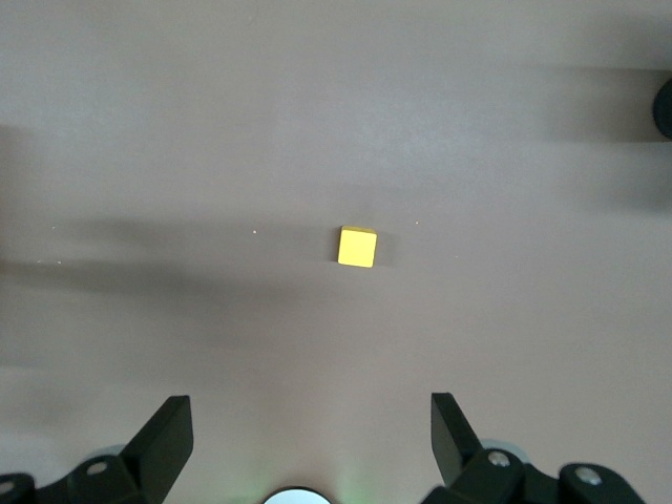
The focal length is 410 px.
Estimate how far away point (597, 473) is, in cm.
9.5
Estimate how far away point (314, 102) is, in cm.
57.5
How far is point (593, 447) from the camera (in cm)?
68.1
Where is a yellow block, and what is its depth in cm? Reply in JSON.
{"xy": [358, 240], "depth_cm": 56.6}
